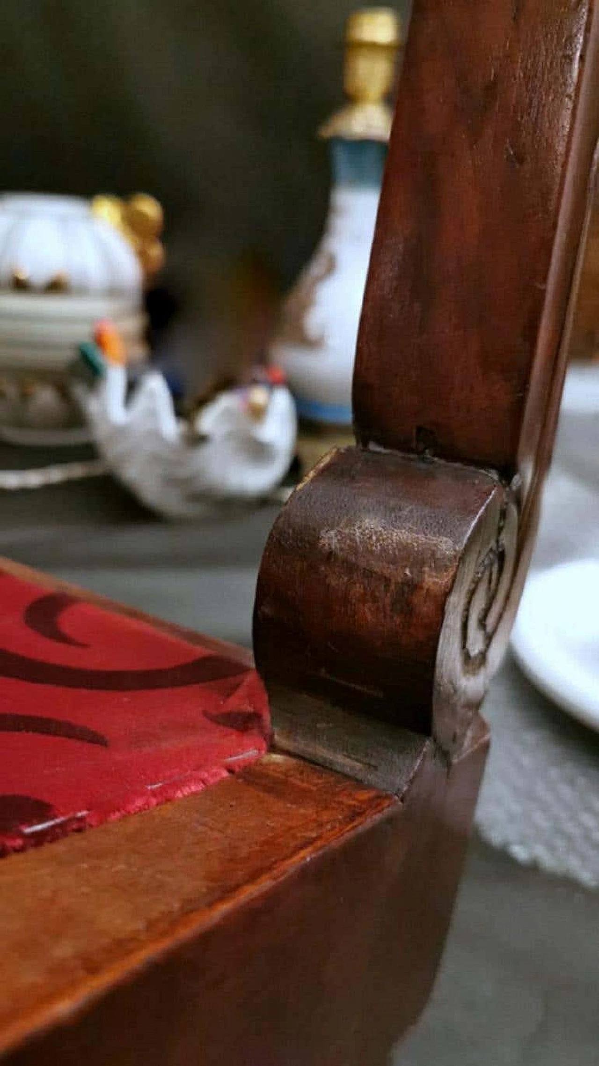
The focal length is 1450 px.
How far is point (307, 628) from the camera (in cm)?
49.4
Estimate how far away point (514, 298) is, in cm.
49.4
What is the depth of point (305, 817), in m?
0.476
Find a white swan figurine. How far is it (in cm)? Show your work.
Position in the image: (181, 447)
Opposite edges: (79, 400), (288, 466)
Size in pixels = sqrt((288 - 79)**2 + (466 - 400)**2) = 219 px
Physical size ~ 13.0 cm
Distance = focal length * physical size / size in pixels = 1450 * 13.0 / 219 = 86.1 cm
